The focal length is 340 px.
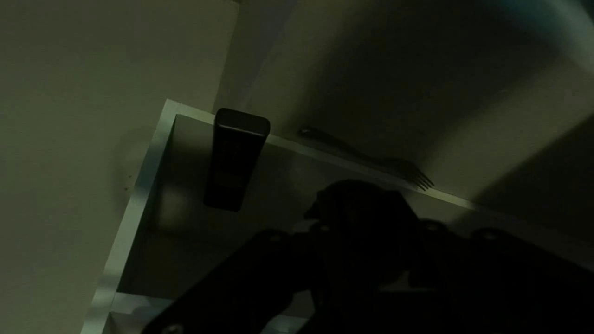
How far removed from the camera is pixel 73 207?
591mm

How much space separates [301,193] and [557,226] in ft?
1.330

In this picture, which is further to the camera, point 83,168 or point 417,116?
point 83,168

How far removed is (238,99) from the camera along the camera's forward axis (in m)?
0.342

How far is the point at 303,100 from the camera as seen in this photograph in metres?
0.326

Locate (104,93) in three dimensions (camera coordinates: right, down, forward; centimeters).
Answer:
(-40.5, -15.8, 71.0)

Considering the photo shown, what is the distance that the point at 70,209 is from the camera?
588 millimetres

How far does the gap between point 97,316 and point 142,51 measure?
0.707 m

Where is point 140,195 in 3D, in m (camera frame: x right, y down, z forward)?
(-0.135, 0.023, 0.290)

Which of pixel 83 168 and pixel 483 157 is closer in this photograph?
pixel 483 157

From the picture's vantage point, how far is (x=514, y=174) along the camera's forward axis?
0.412m

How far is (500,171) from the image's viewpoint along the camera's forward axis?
1.338 ft

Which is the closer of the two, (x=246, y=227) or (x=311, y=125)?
(x=311, y=125)

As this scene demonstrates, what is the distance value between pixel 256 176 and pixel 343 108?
15.8 cm

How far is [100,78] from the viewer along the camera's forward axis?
2.360 feet

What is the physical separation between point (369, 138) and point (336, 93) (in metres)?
0.077

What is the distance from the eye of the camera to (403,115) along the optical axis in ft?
1.093

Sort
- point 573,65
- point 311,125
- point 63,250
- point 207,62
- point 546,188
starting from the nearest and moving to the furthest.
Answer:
point 573,65
point 311,125
point 546,188
point 63,250
point 207,62

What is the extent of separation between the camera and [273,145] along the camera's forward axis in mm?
375

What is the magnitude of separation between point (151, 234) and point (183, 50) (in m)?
0.463

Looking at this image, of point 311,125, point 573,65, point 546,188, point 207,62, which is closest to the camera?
point 573,65

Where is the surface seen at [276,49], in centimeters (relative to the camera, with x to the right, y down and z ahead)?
(-1.7, -9.7, 27.6)

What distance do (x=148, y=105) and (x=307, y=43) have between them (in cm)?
58.1
